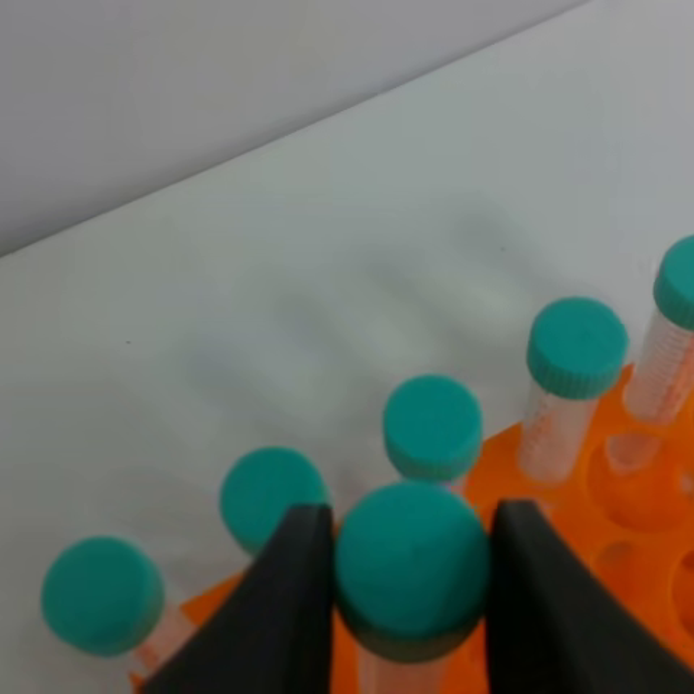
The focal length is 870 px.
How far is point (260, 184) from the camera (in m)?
0.371
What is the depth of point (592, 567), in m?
0.239
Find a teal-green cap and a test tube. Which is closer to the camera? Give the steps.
Teal-green cap: at (103, 586), depth ≈ 16.8 cm
Test tube: at (412, 567), depth ≈ 10.8 cm
Depths: 10.8 < 16.8
Answer: test tube
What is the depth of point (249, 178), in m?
0.373
